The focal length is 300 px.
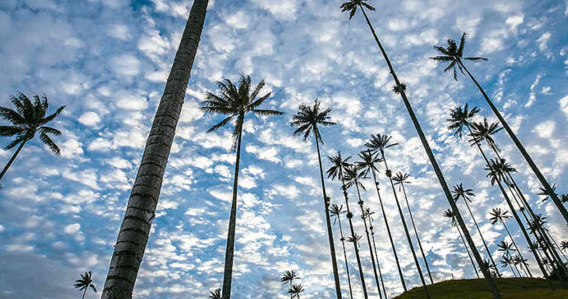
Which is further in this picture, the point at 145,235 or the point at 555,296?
the point at 555,296

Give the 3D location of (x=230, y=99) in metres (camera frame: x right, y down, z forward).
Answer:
(-3.88, -3.55, 21.74)

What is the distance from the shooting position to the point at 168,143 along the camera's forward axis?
4388mm

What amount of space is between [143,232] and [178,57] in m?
3.15

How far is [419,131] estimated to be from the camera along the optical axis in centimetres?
2130

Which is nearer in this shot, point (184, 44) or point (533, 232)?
point (184, 44)

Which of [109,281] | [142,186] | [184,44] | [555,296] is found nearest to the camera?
[109,281]

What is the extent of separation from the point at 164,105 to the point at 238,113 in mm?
17717

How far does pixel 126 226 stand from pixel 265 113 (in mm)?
20422

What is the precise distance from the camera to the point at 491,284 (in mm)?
18537

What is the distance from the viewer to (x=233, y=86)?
70.3ft

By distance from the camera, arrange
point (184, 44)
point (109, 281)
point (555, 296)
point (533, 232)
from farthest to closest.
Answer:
point (533, 232) → point (555, 296) → point (184, 44) → point (109, 281)

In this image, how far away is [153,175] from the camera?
403cm

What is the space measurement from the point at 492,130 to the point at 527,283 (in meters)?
22.1

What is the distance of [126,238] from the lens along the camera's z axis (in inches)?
138

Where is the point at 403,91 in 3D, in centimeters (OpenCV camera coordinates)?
(865, -421, 2239)

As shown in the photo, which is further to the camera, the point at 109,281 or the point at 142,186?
the point at 142,186

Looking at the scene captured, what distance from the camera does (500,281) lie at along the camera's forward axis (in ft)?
143

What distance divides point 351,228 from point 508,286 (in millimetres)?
20737

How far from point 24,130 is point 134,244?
24.5m

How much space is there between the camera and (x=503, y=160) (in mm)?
41111

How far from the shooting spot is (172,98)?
4858mm

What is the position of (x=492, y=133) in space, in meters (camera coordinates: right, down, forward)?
(24.58, -1.87, 36.16)
